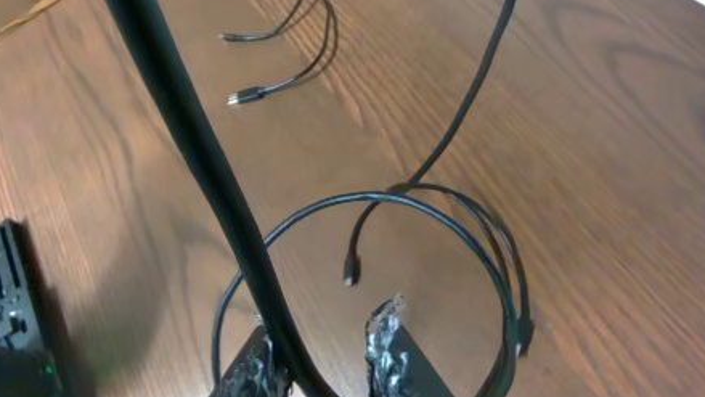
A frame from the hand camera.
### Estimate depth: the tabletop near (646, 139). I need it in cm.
49.3 cm

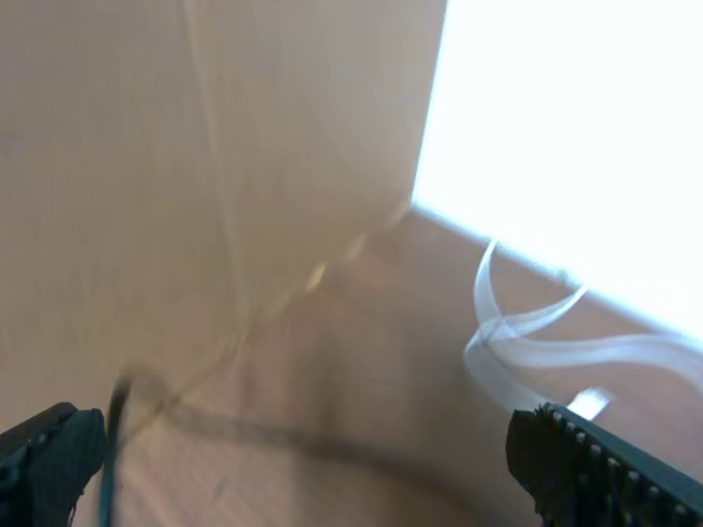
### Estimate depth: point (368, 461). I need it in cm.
29.4 cm

